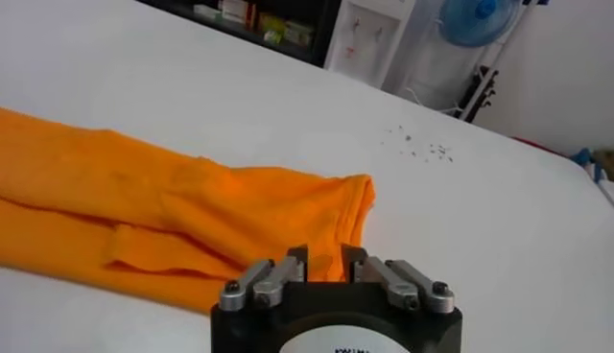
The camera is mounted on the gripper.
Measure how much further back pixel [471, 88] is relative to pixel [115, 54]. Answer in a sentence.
That's about 120.6 cm.

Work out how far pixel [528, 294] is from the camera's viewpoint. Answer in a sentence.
It's roughly 30.6 cm from the lens.

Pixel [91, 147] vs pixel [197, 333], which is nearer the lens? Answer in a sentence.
I'd say pixel [197, 333].

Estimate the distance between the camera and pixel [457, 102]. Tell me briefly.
Depth: 180.5 cm.

